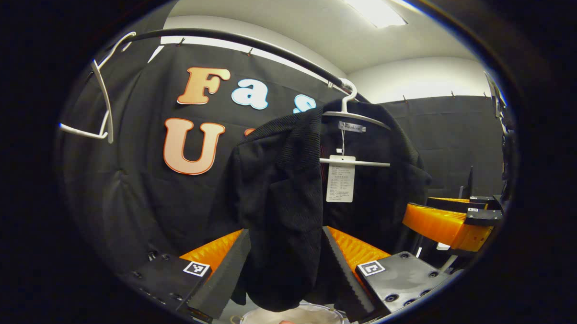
Prompt: Depth reading at the black jacket at (x=277, y=187) in centimetres?
Response: 22.2 cm.

Prompt: Measure the straight-line distance from the black jacket at (x=277, y=187) to the small sewn neck label at (x=352, y=126). (Unit: centimetres)
Response: 18.5 cm.

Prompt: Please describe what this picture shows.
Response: A wide-angle view from a robotic gripper shows a dark garment with a paper tag on a white hanger, in front of a black backdrop decorated with large colourful letters.

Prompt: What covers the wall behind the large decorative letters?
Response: Black fabric

Prompt: Which is the closer of the two, the surface at (x=372, y=77) or the small sewn neck label at (x=352, y=126)?
Response: The small sewn neck label at (x=352, y=126).

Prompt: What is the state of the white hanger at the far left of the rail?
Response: The hanger at the far left is empty.

